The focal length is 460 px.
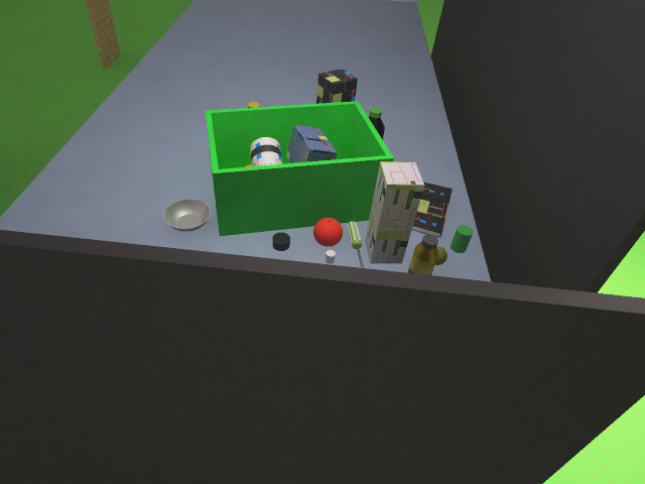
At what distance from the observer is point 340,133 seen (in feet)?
3.92

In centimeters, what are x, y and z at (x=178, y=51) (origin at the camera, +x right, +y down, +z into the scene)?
(-55.7, -73.7, 173.1)

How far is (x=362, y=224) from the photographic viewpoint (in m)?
1.07

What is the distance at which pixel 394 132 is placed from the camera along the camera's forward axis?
1.39m

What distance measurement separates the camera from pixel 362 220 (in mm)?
1080

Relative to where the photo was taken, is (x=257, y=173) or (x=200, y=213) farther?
(x=200, y=213)

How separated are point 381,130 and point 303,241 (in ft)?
1.25

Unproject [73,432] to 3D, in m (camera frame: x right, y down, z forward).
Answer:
(-0.419, 0.318, 0.738)

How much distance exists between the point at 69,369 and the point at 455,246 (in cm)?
78.0

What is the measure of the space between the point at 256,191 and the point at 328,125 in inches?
12.98

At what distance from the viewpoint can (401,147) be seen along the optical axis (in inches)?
52.42

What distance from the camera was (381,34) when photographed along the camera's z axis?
78.42 inches

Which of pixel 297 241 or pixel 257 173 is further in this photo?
pixel 297 241

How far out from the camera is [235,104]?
1455 millimetres

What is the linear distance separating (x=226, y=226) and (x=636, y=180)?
75.5cm

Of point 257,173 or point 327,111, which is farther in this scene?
point 327,111

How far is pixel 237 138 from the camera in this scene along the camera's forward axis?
112.8cm
